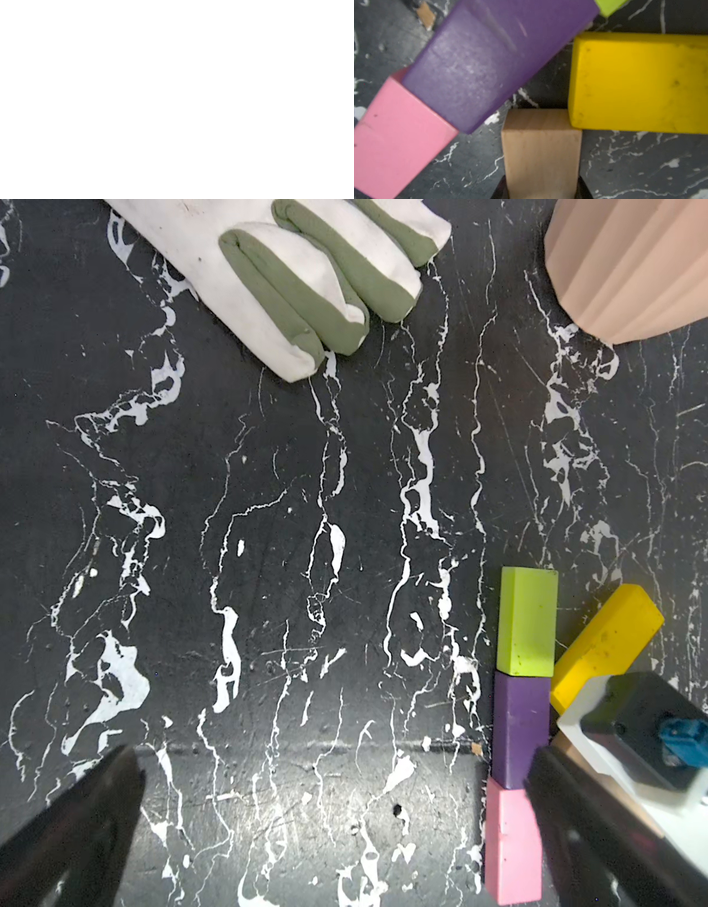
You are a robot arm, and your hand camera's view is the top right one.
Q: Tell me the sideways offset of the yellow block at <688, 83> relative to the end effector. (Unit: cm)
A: 4.5 centimeters to the right
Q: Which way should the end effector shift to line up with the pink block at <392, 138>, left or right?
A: Left
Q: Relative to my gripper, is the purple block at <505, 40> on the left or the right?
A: Left
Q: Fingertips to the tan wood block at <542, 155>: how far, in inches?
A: Approximately 1.3 inches
